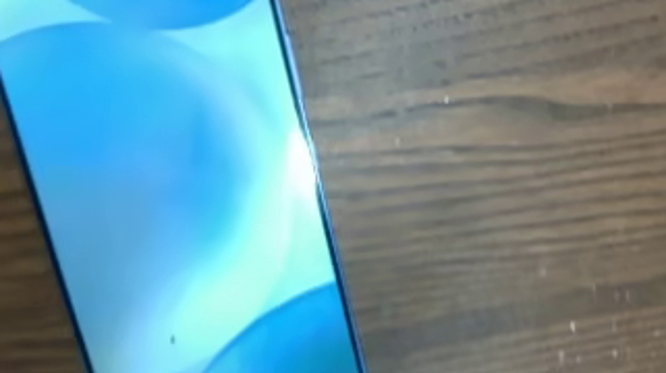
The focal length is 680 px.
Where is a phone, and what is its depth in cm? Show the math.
Position in the image: (135, 40)
Endpoints: (52, 253), (320, 186)
Apparent size = √((320 - 52)² + (253 - 186)²) = 276 px
Real size ≈ 7.3 cm
Distance from the camera = focal length × real size / apparent size = 680 × 7.3 / 276 = 18.0 cm
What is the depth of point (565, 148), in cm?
21.8
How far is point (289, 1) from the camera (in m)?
0.193
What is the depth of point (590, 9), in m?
0.214
